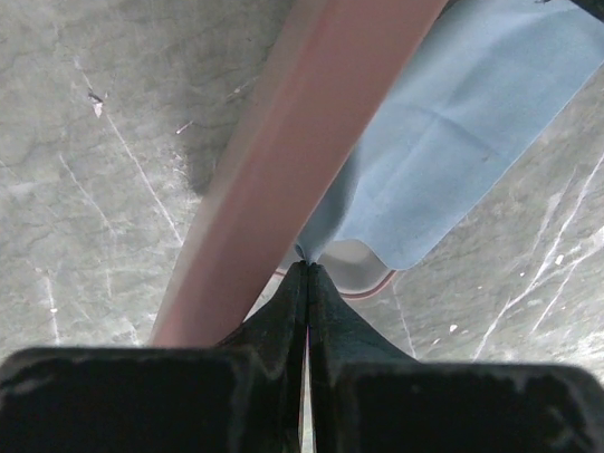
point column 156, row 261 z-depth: 18.9 centimeters
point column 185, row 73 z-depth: 14.1 centimeters
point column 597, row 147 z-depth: 18.2 centimeters
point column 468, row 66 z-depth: 14.4 centimeters
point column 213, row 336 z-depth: 11.7 centimeters
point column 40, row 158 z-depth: 15.3 centimeters
